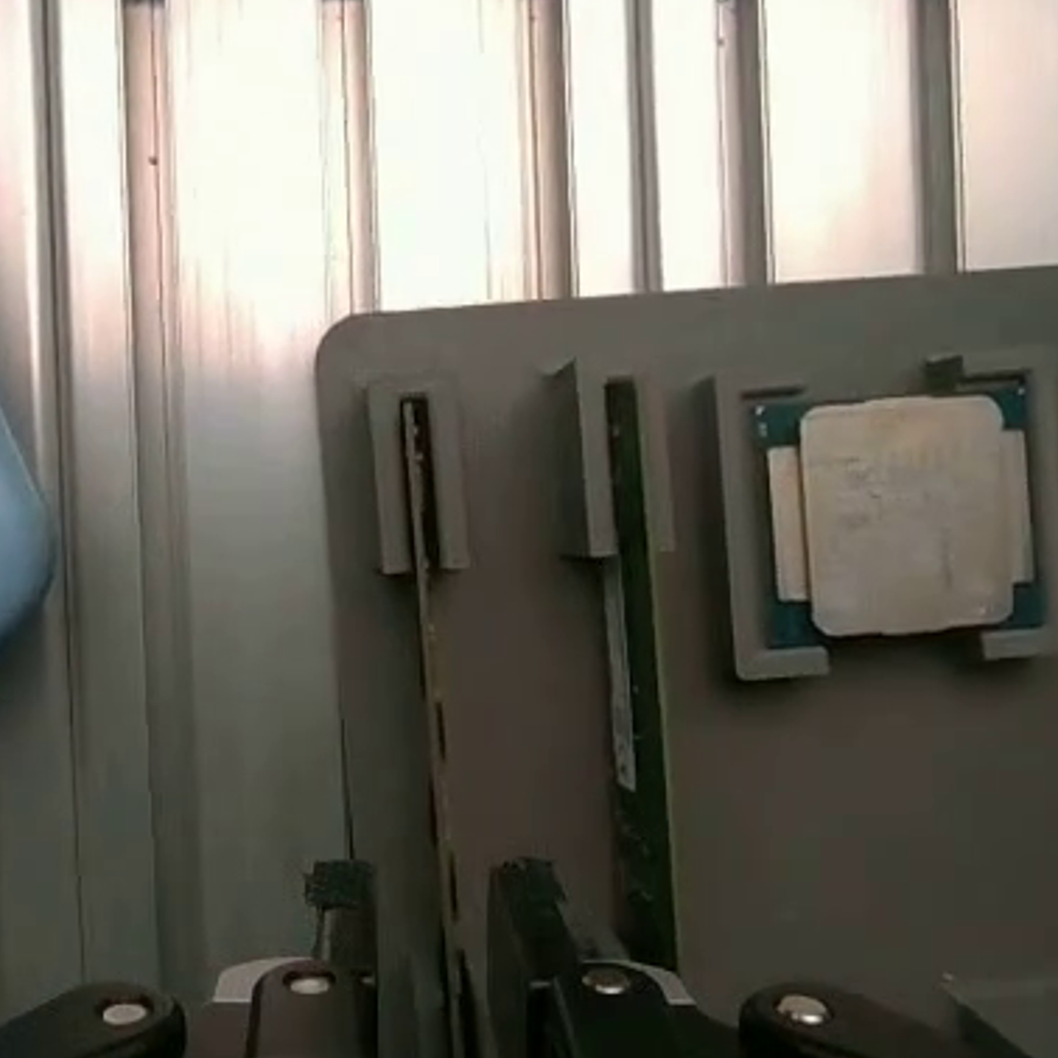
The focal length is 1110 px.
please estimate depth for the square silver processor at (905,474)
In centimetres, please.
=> 20.2cm.
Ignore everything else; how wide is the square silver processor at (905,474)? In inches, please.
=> 1.5in.
